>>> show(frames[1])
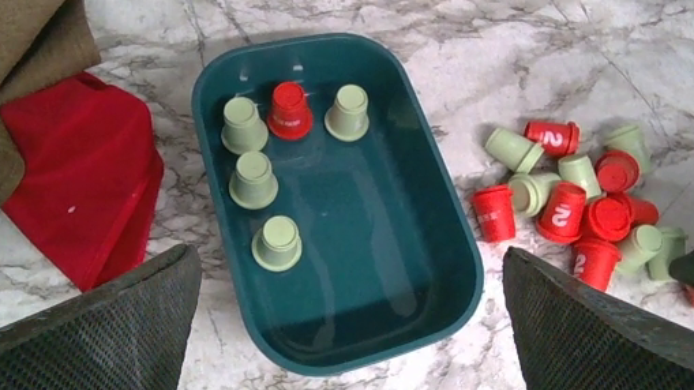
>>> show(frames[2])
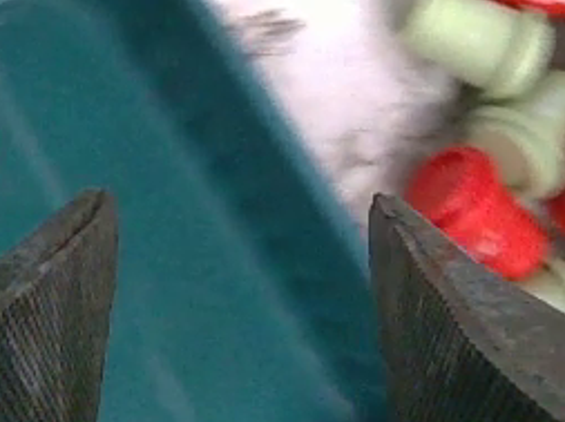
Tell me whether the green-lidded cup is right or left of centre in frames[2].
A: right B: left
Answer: A: right
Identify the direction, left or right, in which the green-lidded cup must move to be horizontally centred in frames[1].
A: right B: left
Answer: B: left
